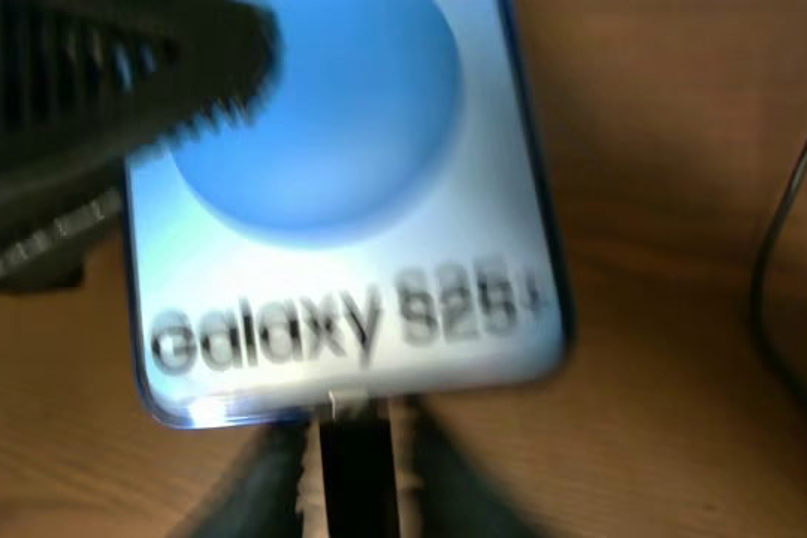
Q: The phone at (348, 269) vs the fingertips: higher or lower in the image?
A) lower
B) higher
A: B
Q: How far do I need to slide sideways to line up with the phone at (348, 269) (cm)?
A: Right: 0.2 cm
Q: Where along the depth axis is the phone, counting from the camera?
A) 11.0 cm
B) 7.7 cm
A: B
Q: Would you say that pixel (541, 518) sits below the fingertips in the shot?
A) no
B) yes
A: B
